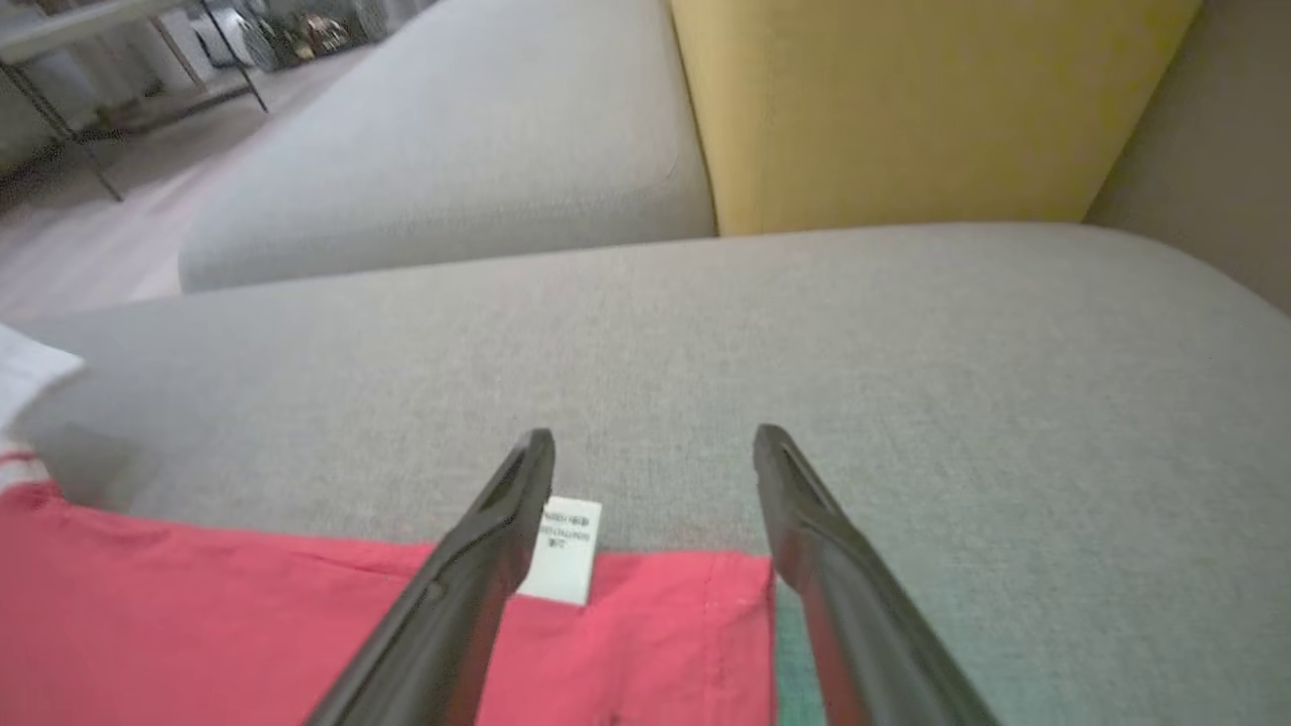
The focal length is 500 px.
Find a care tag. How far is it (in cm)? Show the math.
Location: (565, 543)
Endpoints: (551, 601), (568, 498)
Size in the image = √((568 - 551)² + (601 - 498)²) = 104 px
Real size ≈ 3.4 cm
Distance from the camera = focal length × real size / size in the image = 500 × 3.4 / 104 = 16.3 cm
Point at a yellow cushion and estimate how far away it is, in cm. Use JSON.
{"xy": [909, 100], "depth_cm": 33.0}
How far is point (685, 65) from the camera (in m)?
0.686
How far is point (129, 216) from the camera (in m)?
1.414
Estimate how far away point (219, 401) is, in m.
0.243
